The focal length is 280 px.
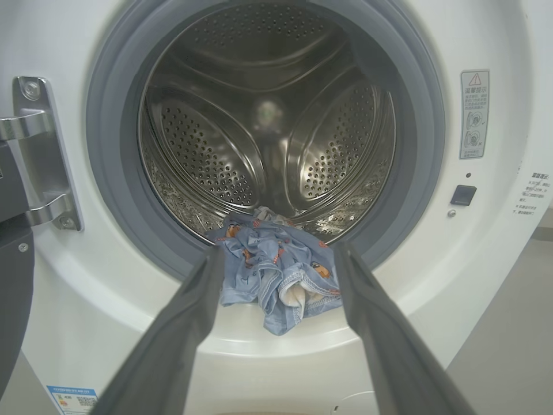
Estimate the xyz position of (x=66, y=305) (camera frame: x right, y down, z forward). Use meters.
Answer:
(-0.229, 0.107, 0.304)

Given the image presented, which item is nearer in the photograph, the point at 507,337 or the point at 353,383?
the point at 353,383

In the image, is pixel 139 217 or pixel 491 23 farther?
pixel 139 217

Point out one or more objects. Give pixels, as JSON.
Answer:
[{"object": "drum", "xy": [264, 115]}]

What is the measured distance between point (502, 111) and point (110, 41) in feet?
1.073

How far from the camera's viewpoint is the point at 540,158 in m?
0.235

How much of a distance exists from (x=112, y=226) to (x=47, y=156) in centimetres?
8.2

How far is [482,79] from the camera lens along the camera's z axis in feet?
0.743

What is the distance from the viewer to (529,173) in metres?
0.245

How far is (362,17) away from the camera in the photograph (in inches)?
8.03

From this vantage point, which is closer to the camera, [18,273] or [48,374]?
[18,273]

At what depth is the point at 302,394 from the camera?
405 millimetres

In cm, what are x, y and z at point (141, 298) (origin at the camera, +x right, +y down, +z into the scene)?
(-15.8, 10.8, 33.0)

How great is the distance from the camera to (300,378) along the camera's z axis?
384 mm

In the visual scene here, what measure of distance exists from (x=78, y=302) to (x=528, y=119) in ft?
1.537

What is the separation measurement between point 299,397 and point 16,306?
373 millimetres

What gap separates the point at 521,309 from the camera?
3.185ft

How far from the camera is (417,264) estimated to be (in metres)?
0.315
